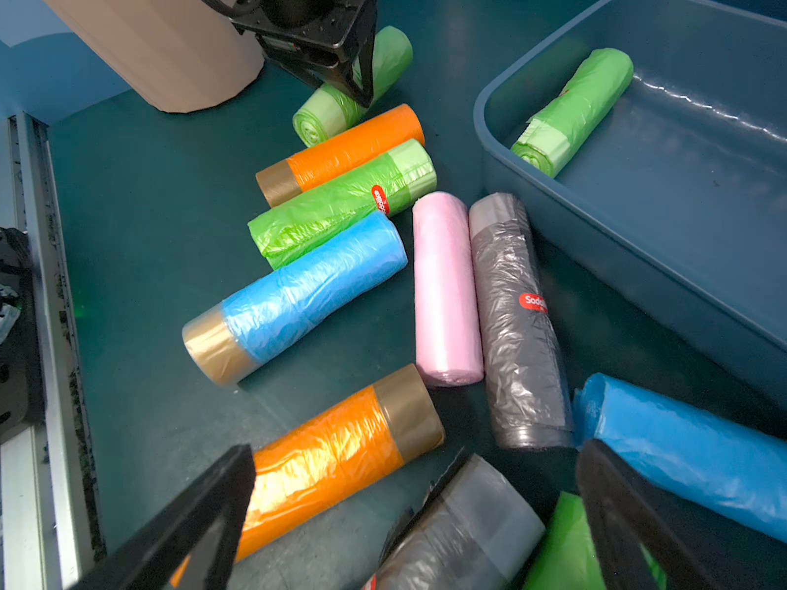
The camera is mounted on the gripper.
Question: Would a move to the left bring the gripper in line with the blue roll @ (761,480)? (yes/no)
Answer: No.

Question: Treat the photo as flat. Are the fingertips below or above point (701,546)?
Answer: The fingertips appear above point (701,546) in the photo.

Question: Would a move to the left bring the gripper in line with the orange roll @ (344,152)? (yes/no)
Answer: Yes.

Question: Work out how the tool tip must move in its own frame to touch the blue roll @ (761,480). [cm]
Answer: The hand-frame displacement from the fingertips to the blue roll @ (761,480) is 16.2 cm right, 5.8 cm down and 3.9 cm forward.

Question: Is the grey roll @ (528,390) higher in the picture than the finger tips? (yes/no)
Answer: Yes.

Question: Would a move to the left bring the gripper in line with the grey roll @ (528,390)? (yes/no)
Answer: No.

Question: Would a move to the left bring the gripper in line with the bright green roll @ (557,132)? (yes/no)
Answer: No.

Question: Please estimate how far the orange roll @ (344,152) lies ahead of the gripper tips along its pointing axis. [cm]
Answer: 24.1 cm in the pointing direction.

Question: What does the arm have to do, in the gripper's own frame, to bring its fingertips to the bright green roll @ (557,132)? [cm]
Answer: You'd move 12.0 cm right, 7.0 cm up and 22.9 cm forward.

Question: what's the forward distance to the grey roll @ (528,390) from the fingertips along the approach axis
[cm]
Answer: About 7.5 cm.

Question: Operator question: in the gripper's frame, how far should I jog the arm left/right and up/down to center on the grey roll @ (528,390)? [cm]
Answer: The in-plane displacement from the gripper axis to the grey roll @ (528,390) amounts to 6.3 cm right and 4.0 cm down.

